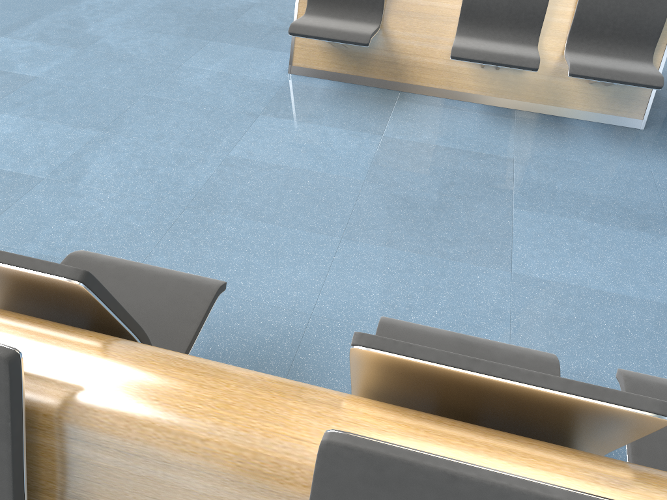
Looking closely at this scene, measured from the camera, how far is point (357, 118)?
3.44 m

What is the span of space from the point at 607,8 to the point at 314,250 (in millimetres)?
2317

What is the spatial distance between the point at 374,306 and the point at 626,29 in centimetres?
242

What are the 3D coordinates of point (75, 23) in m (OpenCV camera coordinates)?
(-1.96, -1.72, 4.39)

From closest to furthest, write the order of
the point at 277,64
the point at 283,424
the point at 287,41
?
the point at 283,424 < the point at 277,64 < the point at 287,41

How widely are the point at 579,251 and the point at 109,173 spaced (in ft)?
7.38

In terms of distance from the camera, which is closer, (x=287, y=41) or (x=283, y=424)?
(x=283, y=424)

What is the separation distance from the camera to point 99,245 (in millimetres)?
2422

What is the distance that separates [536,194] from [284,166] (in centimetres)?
129

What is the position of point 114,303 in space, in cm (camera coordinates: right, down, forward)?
(-42, 10, 111)

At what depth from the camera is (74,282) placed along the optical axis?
39.2 inches

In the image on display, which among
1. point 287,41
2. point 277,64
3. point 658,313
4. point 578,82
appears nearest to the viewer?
point 658,313

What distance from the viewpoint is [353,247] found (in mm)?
2506

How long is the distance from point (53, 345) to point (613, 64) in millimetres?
3280

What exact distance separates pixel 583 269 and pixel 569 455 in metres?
1.74

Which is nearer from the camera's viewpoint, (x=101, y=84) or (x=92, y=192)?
(x=92, y=192)

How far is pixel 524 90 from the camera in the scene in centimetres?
361

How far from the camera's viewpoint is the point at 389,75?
3757 millimetres

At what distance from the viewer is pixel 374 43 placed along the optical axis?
3.72 m

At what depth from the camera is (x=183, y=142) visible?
311cm

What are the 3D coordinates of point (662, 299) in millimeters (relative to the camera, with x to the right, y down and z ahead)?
(1343, 201, 2360)

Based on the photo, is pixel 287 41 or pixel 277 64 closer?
pixel 277 64

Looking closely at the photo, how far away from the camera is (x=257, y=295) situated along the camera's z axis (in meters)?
2.25
